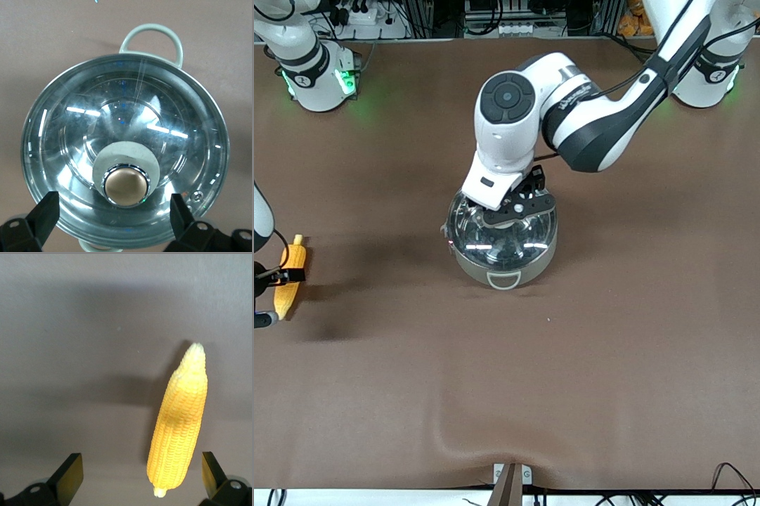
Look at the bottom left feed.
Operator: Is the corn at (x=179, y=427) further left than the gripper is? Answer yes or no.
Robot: No
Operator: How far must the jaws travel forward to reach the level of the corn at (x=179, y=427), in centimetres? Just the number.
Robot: 3.9
